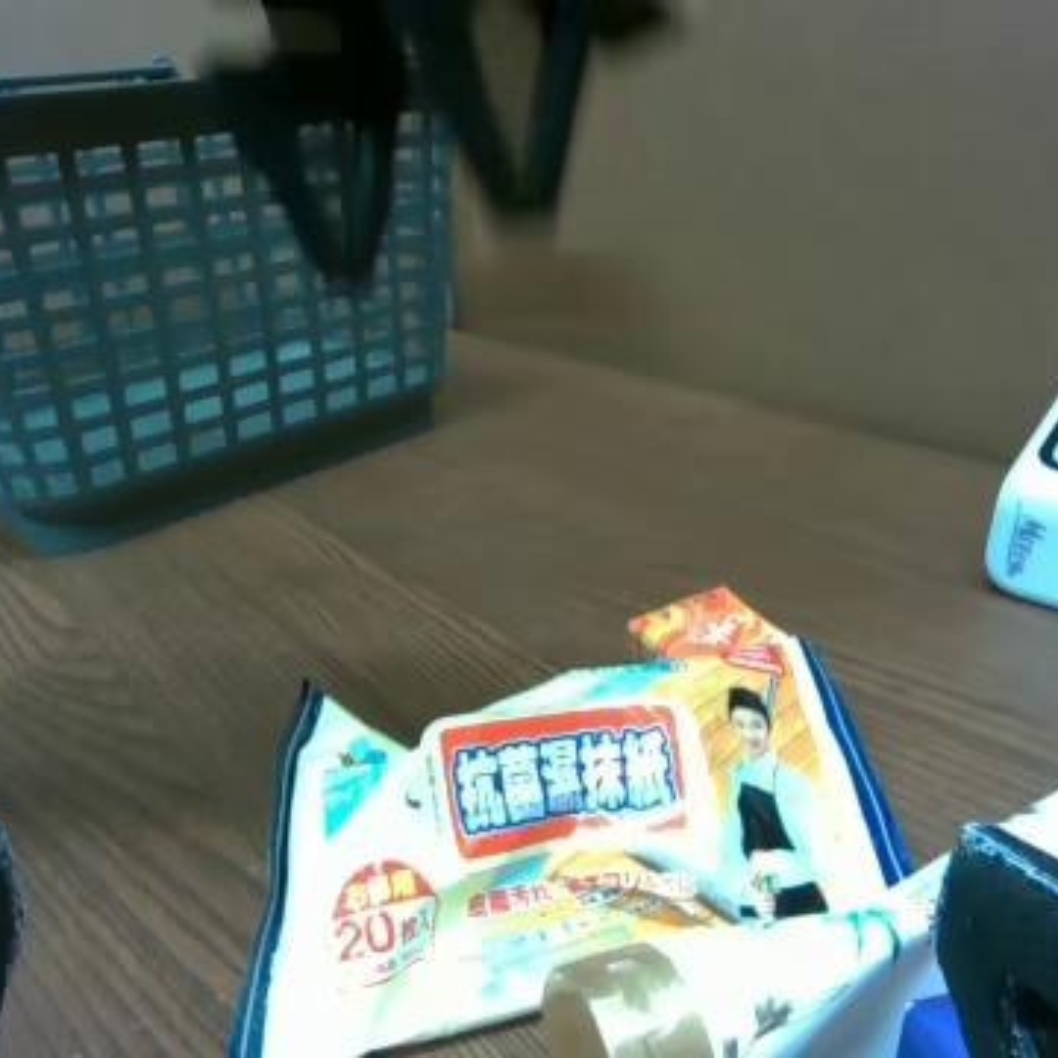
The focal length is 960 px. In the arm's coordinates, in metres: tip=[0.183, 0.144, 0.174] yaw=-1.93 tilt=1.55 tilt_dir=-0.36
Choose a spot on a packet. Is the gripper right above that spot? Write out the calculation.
Packet: pixel (518, 847)
Spot straight below the gripper: below the picture
Error right in the picture ≈ 0.006 m
Error up in the picture ≈ 0.160 m
Picture right, in the arm's axes = (cos(yaw), sin(yaw)) = (cos(-1.93), sin(-1.93)) = (-0.352, -0.936)
Picture up, in the arm's axes = (-sin(yaw), cos(yaw)) = (0.936, -0.352)
Move = error right × picture right + error up × picture up = 0.006 × (-0.352, -0.936) + 0.160 × (0.936, -0.352) = (0.148, -0.062) m
Target = tip + move = (0.183, 0.144) + (0.148, -0.062) = (0.331, 0.082) m
Distance to move = √(0.148² + (-0.062)²) = 0.160 m
Lined up (within 0.02 m)? 0.160 ≥ 0.02, so no
